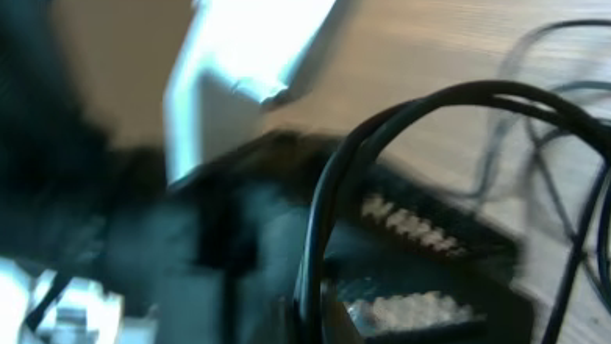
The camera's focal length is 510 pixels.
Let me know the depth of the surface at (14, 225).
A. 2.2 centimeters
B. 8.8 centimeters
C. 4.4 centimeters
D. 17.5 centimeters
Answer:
D. 17.5 centimeters
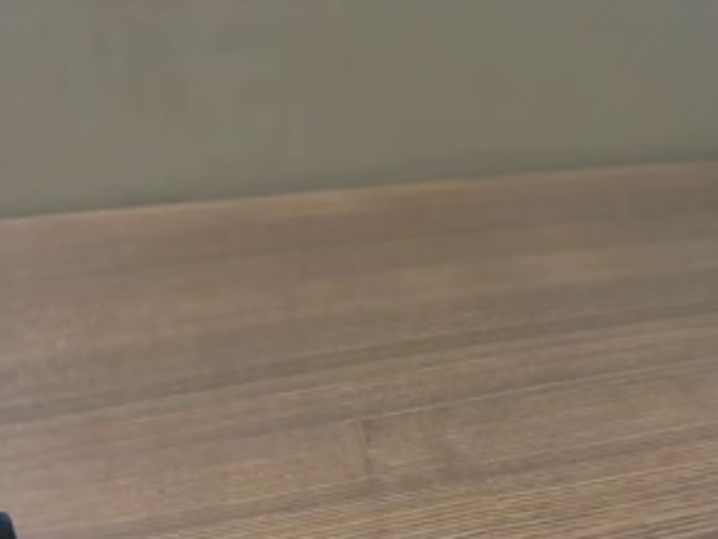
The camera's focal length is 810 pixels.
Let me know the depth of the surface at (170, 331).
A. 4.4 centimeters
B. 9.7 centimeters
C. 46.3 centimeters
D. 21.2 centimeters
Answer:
C. 46.3 centimeters
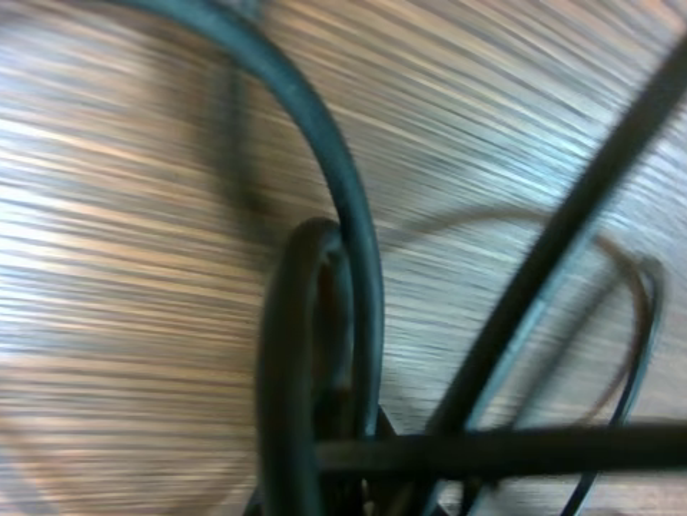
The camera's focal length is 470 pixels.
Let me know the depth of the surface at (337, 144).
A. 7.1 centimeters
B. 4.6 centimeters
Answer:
A. 7.1 centimeters
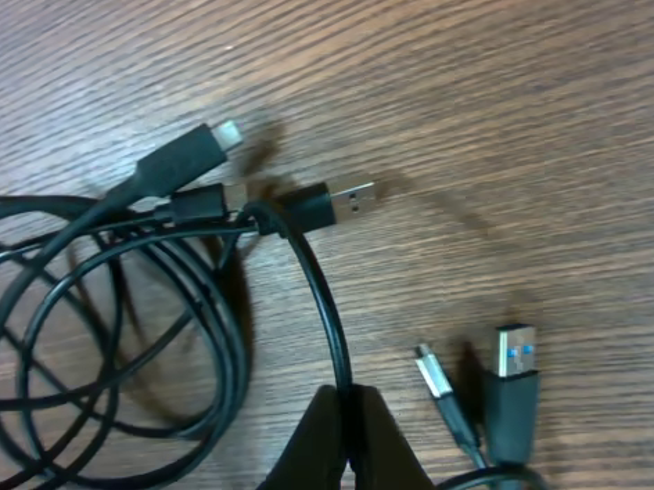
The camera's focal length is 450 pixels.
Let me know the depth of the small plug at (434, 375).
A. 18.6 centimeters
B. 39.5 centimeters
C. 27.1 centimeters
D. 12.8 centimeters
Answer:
D. 12.8 centimeters
